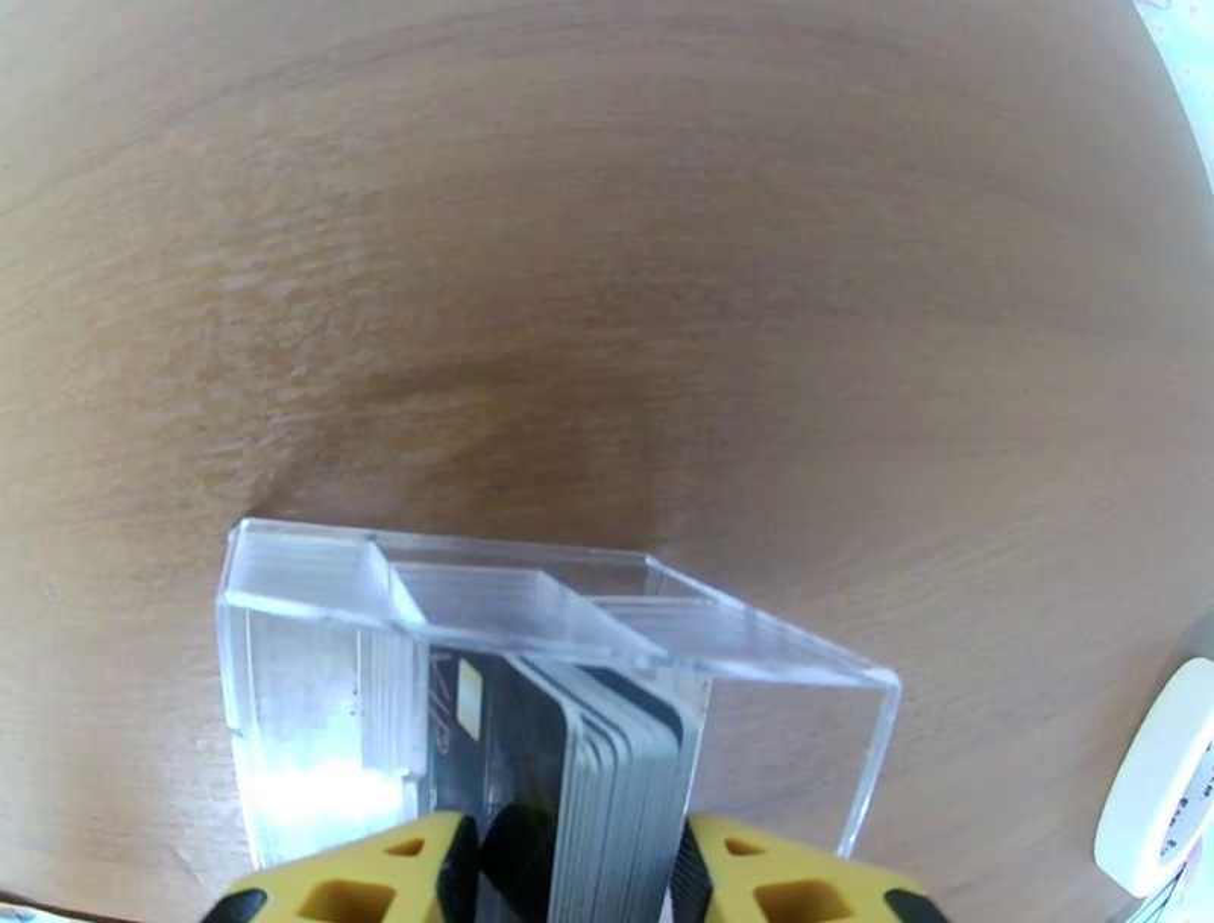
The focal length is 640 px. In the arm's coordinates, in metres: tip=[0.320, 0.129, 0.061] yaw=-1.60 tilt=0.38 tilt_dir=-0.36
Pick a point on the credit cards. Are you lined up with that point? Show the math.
Credit cards: at (609, 759)
Where the gripper would land: (607, 823)
Error right in the picture: about -0.003 m
Error up in the picture: about 0.020 m
Picture right, in the arm's axes = (cos(yaw), sin(yaw)) = (cos(-1.60), sin(-1.60)) = (-0.029, -1.000)
Picture up, in the arm's axes = (-sin(yaw), cos(yaw)) = (1.000, -0.029)
Move = error right * picture right + error up * picture up = -0.003 * (-0.029, -1.000) + 0.020 * (1.000, -0.029) = (0.020, 0.002) m
Target = tip + move = (0.320, 0.129) + (0.020, 0.002) = (0.340, 0.131) m
Distance to move = sqrt(0.020^2 + 0.002^2) = 0.02010 m
Lined up (within 0.02 m)? 0.02010 >= 0.02, so no
